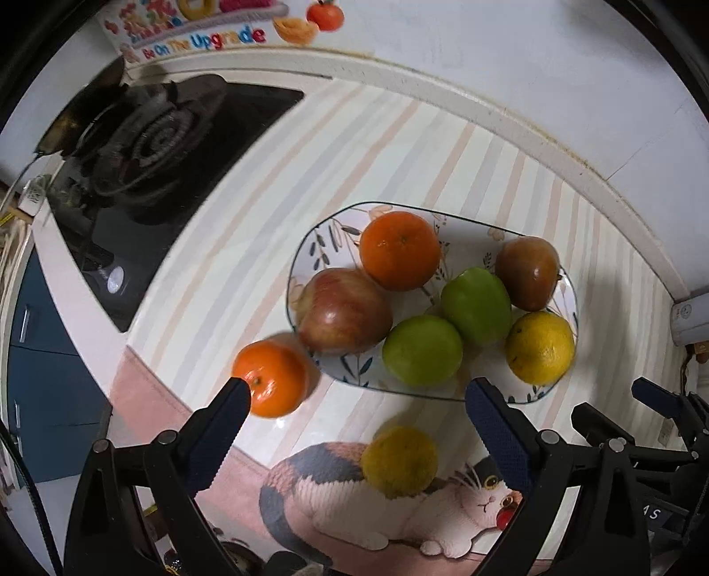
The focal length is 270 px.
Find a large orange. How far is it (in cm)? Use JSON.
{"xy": [399, 251], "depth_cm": 19.1}
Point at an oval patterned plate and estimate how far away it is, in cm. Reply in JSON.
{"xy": [469, 243], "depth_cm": 23.6}
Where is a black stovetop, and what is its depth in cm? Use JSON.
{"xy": [153, 154], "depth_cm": 26.2}
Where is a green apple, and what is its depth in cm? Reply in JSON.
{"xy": [476, 301], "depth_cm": 18.2}
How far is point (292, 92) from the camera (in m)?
0.31
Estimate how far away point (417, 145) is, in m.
0.28
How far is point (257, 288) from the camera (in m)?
0.24
